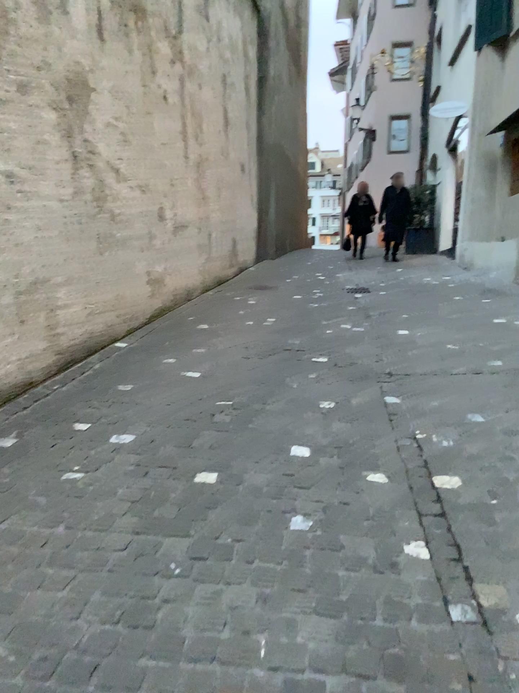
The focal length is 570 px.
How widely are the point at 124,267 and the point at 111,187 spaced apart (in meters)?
0.66

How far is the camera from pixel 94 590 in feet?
5.74

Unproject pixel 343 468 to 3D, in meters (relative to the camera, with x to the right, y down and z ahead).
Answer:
(0.39, 0.59, 2.60)

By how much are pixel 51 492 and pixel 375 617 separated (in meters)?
1.36

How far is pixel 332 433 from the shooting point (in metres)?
2.98

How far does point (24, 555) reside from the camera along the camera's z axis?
6.27 feet

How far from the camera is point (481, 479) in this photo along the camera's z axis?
2492mm

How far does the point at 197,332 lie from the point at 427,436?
2.49m

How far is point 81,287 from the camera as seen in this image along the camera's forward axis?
3.96 meters

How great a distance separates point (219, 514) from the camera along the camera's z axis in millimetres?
2191

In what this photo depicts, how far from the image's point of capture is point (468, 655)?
1542mm

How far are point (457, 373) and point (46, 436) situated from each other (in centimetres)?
268

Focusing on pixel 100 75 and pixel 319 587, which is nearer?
pixel 319 587

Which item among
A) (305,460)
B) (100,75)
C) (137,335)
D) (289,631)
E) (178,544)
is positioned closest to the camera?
(289,631)

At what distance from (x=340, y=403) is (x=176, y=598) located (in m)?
1.88

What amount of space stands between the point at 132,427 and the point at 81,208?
1753 millimetres

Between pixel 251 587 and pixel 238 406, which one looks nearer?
pixel 251 587

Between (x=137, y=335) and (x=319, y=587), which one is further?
(x=137, y=335)

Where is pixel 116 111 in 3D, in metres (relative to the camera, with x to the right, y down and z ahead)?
(-1.11, -1.78, 4.47)

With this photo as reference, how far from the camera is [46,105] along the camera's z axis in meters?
3.48

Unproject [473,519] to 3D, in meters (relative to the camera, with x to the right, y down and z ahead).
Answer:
(0.82, 0.69, 2.19)

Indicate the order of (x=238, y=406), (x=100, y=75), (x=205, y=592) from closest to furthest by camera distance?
1. (x=205, y=592)
2. (x=238, y=406)
3. (x=100, y=75)

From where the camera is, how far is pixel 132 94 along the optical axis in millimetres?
4758
